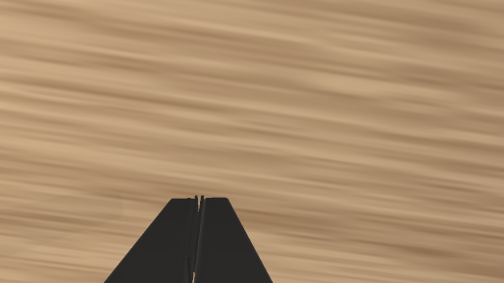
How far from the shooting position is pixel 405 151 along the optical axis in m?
0.12

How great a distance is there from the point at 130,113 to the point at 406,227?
8.5cm

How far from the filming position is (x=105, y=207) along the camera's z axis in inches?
4.95

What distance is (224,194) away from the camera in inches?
4.90

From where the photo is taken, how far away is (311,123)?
0.12m

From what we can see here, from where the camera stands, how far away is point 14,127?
0.11 metres

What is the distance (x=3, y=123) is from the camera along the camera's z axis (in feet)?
0.37

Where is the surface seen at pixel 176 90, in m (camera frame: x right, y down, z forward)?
(-0.019, -0.013, 0.110)

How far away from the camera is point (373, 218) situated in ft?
0.42

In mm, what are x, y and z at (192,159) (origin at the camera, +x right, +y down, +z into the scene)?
(-16, 5, 119)

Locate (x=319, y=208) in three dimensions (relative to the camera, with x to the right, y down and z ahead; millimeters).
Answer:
(20, 19, 127)

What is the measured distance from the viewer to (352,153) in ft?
0.39

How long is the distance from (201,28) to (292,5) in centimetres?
2.1

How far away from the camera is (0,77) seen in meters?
0.11
